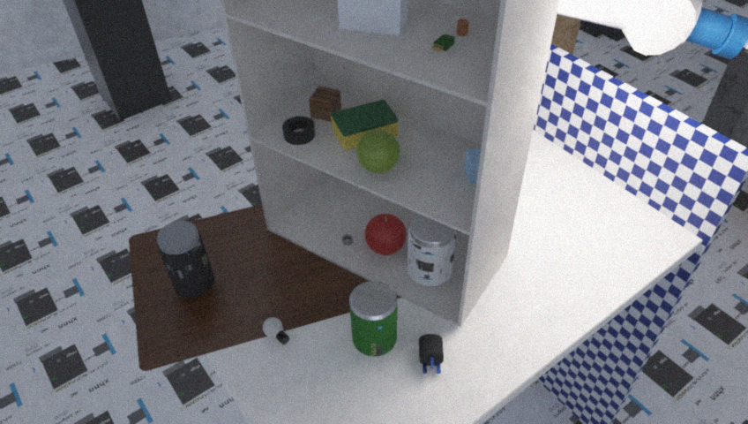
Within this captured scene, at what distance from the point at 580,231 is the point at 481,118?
35.7 centimetres

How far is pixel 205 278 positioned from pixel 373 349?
12.65 inches

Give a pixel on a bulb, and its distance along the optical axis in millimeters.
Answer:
[275,329], 1023 millimeters

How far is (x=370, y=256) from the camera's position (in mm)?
1156

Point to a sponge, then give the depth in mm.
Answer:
[362, 122], 1016 mm

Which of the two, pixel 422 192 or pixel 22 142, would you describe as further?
pixel 22 142

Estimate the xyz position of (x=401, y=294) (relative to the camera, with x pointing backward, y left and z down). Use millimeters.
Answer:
(-1094, -49, 144)

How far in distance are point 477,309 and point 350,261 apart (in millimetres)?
244

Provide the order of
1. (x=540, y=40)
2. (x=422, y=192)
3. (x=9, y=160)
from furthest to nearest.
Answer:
(x=9, y=160)
(x=422, y=192)
(x=540, y=40)

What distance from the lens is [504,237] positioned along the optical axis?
42.12 inches

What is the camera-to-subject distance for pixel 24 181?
2.58m

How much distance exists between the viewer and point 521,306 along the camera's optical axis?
42.53 inches

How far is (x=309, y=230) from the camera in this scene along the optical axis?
120.4 cm

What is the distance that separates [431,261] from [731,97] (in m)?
1.54

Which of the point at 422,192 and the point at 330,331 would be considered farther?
the point at 330,331

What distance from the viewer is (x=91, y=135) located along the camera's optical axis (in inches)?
109.68

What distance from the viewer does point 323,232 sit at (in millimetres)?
1200

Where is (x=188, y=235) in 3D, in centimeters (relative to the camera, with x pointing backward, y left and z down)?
(-102.9, 30.5, 3.8)

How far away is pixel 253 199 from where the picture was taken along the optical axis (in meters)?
2.48
